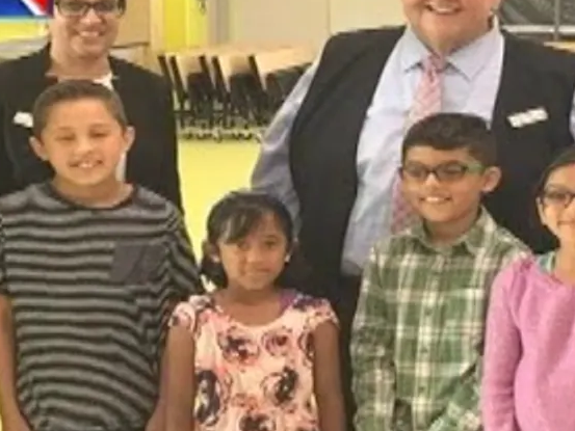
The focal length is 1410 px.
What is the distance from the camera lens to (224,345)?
2.48 m

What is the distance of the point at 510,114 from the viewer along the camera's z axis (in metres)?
2.62

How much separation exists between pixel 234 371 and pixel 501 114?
69cm

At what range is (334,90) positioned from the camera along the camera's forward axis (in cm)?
277

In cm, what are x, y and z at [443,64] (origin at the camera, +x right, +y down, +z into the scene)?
(29, -28, 266)

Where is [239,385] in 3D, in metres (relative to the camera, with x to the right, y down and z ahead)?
(-0.08, 0.30, 2.48)

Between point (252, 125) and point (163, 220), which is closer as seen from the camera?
point (163, 220)

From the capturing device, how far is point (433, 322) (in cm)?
245

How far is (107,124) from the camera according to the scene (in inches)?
100

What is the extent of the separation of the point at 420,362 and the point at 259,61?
34.5 ft

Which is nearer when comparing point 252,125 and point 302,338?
point 302,338

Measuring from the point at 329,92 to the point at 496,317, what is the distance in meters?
0.66

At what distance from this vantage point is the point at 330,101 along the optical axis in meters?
2.77

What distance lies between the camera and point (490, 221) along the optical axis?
8.18 ft

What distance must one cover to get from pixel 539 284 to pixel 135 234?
75 centimetres

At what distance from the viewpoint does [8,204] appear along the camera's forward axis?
258 cm

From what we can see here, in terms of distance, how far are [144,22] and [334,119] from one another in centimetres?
1213

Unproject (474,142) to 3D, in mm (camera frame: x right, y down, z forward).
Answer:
(322, -125, 2432)

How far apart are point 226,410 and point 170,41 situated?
1331 cm

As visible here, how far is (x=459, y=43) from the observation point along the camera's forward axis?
263 cm
